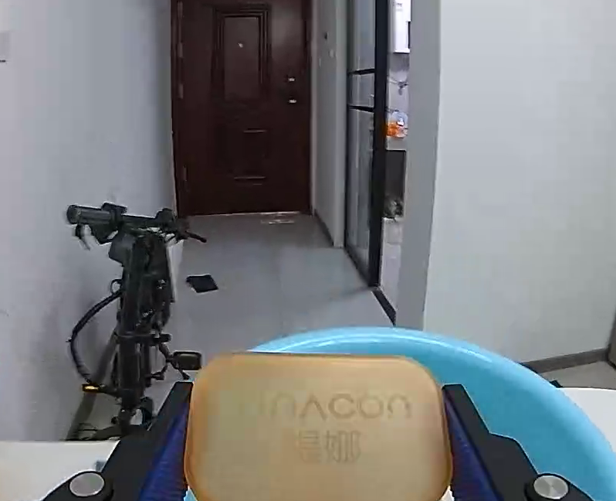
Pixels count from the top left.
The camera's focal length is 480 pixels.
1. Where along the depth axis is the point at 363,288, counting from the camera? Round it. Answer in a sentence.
The camera is 2.7 m from the point at 363,288.
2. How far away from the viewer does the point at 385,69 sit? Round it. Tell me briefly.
Roughly 2.3 m.
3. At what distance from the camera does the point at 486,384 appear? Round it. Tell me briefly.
0.3 m.
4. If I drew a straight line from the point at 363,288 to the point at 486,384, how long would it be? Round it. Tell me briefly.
Best guess: 2.4 m.
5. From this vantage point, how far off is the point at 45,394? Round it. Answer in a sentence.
That's 1.2 m.
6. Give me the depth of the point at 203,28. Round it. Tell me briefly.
3.6 m from the camera.
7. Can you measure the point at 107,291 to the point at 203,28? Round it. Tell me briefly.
Around 2.6 m.
